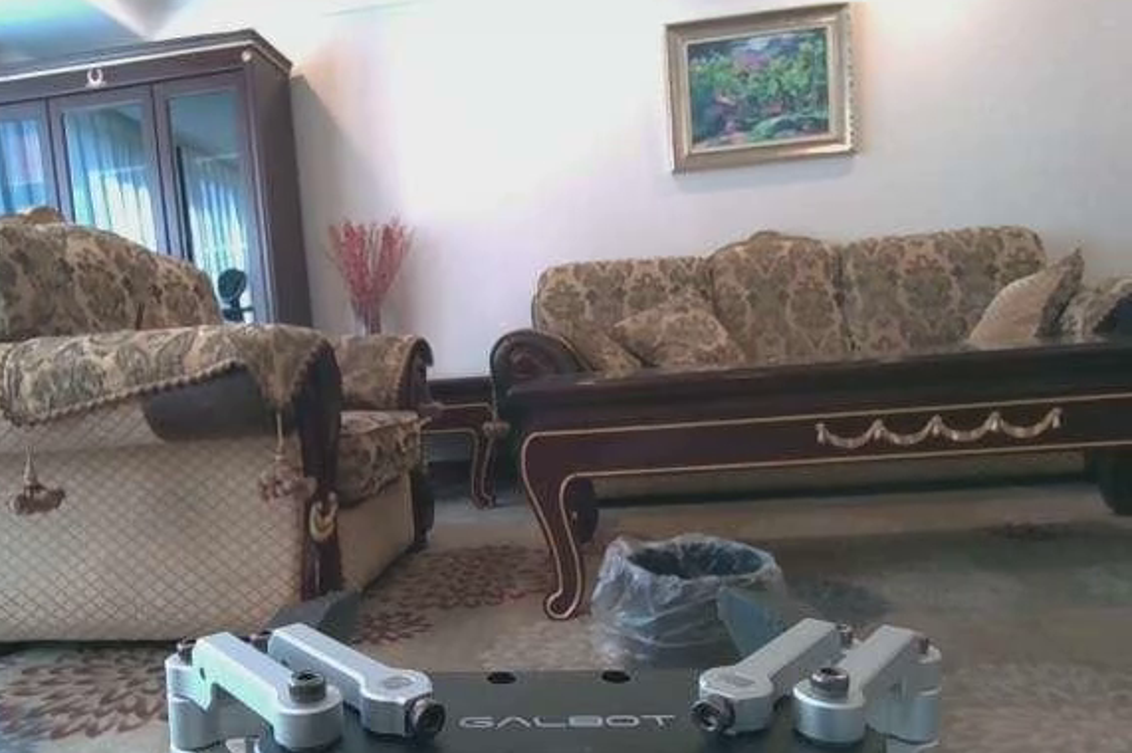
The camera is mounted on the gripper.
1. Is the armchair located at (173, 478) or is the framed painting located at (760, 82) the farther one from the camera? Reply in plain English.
Probably the framed painting.
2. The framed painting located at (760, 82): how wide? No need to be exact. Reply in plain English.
Looks like 78 centimetres.
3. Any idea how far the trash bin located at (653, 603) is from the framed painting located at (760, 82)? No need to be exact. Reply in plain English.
That's roughly 314 centimetres.
